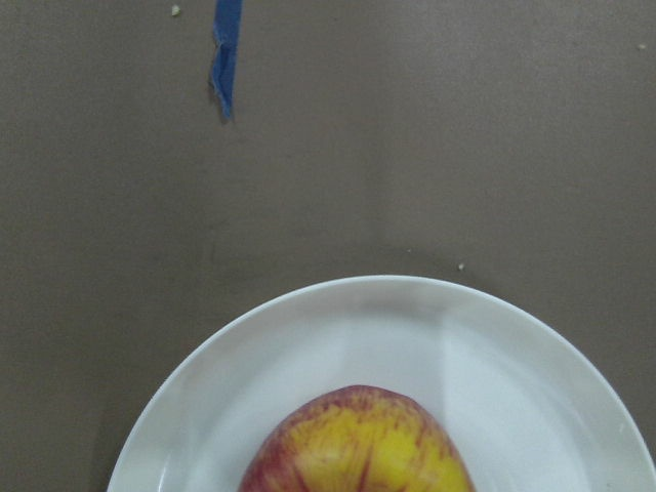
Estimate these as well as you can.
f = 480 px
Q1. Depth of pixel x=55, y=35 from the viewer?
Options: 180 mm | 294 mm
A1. 180 mm

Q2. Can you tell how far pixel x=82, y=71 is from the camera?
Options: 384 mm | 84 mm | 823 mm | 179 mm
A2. 179 mm

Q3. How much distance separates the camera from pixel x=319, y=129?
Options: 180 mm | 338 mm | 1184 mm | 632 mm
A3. 180 mm

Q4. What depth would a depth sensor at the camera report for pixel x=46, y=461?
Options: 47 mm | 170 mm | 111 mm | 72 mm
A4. 170 mm

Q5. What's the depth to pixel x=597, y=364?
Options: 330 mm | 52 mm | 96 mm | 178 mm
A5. 178 mm

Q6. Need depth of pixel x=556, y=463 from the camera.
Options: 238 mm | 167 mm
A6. 167 mm

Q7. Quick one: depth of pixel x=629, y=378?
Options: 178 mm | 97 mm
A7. 178 mm

